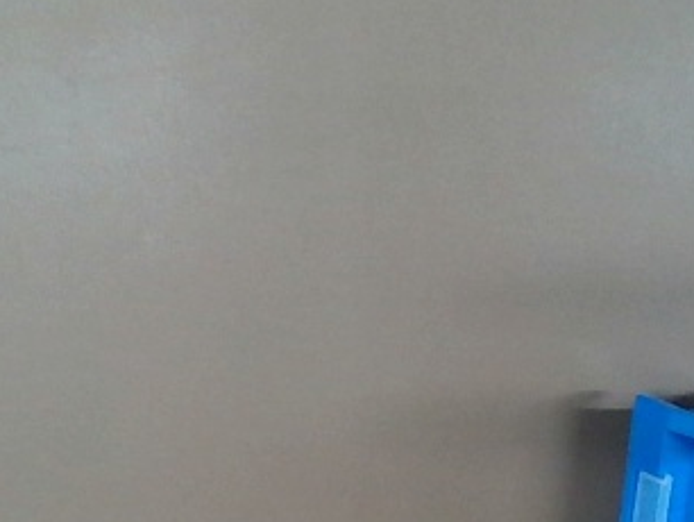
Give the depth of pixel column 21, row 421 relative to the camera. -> Its depth is about 61.8 cm.
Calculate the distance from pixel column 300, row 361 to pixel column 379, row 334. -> I get 5.9 cm.
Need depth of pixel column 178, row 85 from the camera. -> 60.0 cm or so.
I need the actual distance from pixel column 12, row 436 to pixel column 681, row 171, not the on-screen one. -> Roughly 50.5 cm in a straight line.
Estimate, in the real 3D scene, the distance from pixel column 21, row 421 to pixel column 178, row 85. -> About 26.2 cm.
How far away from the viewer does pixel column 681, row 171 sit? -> Estimated at 61.1 cm.
